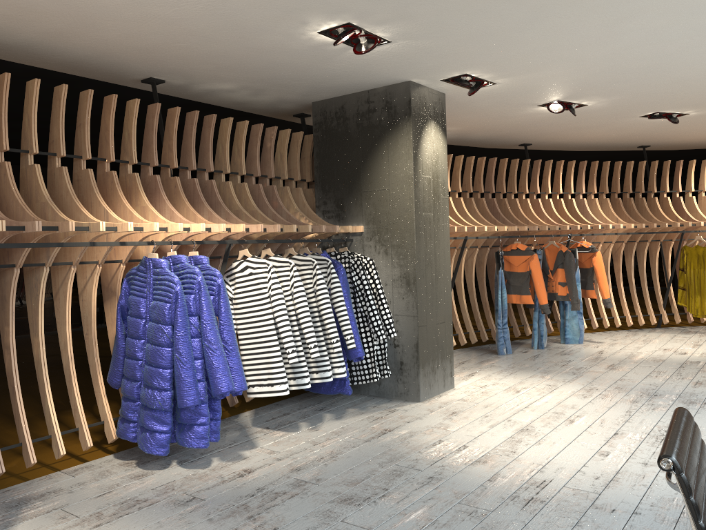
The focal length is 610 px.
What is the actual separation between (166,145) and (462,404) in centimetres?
324

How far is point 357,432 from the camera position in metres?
4.49

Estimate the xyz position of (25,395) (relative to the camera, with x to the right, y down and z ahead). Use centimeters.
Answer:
(-328, 141, 611)

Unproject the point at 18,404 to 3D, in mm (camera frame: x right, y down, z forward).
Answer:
(-2079, 930, 3804)

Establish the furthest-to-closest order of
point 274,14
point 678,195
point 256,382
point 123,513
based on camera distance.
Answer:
point 678,195 > point 256,382 > point 274,14 > point 123,513

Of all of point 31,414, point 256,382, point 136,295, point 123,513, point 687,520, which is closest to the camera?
point 687,520

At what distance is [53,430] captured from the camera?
3.91 meters

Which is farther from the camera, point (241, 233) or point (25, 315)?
point (25, 315)

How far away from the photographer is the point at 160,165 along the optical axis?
4810mm

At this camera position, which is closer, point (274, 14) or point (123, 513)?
point (123, 513)

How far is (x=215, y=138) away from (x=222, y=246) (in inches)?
144

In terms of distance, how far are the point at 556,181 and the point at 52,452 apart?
7.25 m

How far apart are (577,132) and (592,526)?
616 centimetres

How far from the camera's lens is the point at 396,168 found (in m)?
5.37

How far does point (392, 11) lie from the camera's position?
12.1 feet

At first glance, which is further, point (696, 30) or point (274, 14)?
point (696, 30)

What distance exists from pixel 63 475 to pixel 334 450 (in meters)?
1.70

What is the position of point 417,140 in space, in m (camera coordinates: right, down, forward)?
(0.56, -0.99, 5.33)

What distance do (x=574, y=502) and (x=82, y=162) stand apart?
3.78 m

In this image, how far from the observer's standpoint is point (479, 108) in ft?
21.1

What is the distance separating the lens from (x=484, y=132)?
7812 millimetres

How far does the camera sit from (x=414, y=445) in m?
4.15

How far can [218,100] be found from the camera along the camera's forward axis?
18.8 ft
